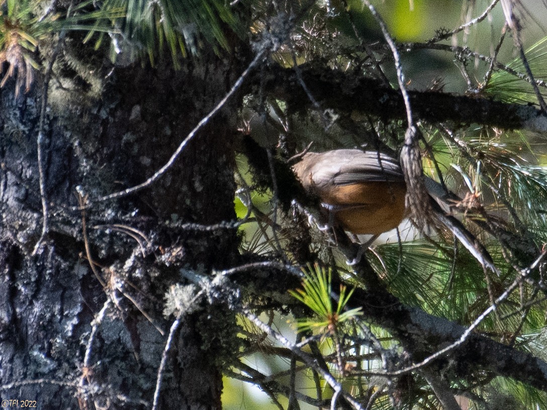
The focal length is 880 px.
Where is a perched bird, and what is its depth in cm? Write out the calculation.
Position in the image: (372, 195)
Edge pixels: (298, 162), (497, 271)
Span in the image = √((497 − 298)² + (271 − 162)²) = 227 px
Physical span ≈ 22.5 cm
Distance from the camera = focal length × physical span ÷ span in the image = 880 × 22.5 ÷ 227 = 87.2 cm
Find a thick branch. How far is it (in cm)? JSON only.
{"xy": [421, 102], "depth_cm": 78.8}
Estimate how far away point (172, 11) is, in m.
0.61
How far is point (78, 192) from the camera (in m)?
0.67
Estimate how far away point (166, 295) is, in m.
0.66
